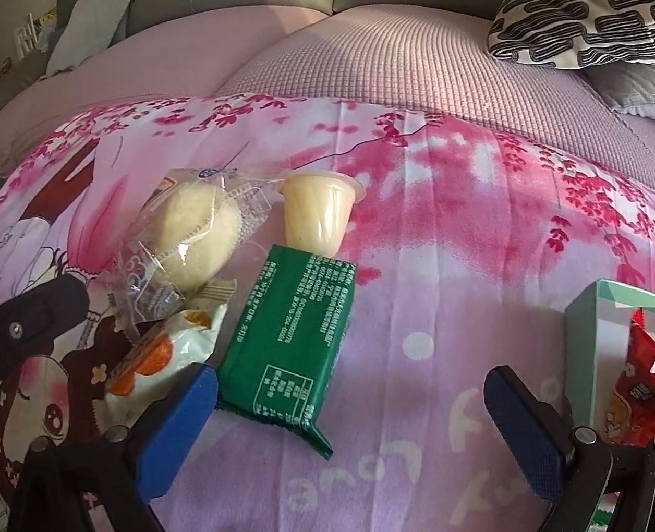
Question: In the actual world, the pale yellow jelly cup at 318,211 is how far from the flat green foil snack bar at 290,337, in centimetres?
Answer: about 6.4 cm

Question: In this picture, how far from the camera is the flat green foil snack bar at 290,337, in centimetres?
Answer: about 11.6 cm

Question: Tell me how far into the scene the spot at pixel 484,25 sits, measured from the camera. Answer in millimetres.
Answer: about 406 mm

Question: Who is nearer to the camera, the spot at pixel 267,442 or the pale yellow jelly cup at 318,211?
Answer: the spot at pixel 267,442

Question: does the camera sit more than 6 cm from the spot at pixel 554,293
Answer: yes

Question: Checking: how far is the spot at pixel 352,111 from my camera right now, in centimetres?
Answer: about 24.0 cm

